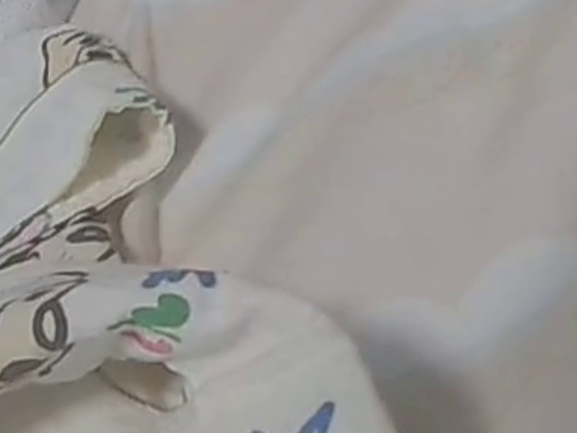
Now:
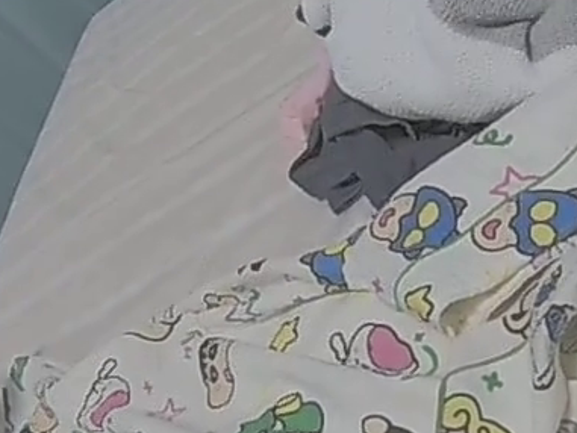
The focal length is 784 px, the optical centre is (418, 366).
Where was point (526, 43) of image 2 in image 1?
out of view
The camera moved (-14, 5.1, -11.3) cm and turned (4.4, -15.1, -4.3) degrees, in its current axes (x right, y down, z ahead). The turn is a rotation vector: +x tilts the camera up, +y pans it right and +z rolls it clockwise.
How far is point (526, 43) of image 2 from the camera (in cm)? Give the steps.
Same point in image 1: out of view, so can't triangulate
Estimated depth ≈ 38.6 cm
